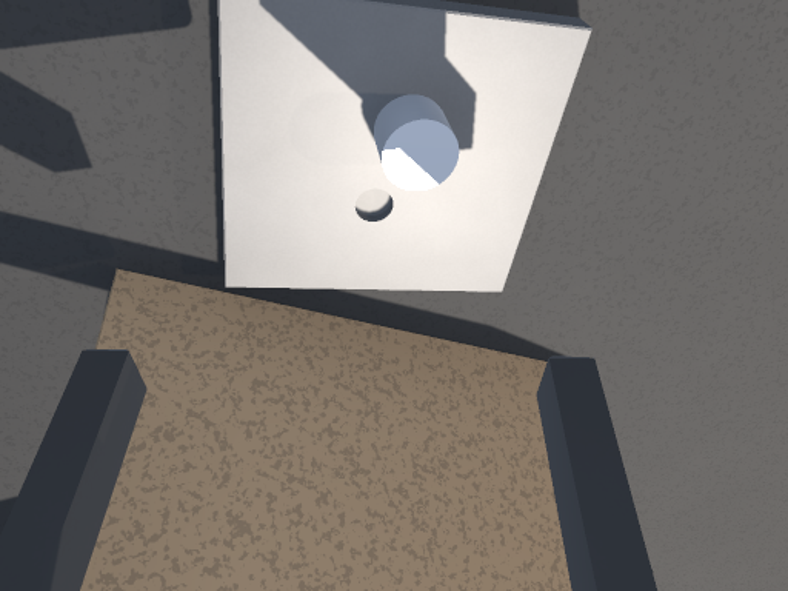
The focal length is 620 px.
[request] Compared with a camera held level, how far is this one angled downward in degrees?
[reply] 48°.
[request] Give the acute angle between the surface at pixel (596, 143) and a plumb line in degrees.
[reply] 90°.
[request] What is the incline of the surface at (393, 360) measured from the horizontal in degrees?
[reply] 75°.
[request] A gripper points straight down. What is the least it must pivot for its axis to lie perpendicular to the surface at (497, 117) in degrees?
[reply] 0°.
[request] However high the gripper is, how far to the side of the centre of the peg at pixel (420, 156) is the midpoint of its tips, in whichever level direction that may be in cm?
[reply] 4 cm.
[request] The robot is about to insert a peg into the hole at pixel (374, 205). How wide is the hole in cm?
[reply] 1 cm.
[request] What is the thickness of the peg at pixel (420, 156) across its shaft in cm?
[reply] 2 cm.
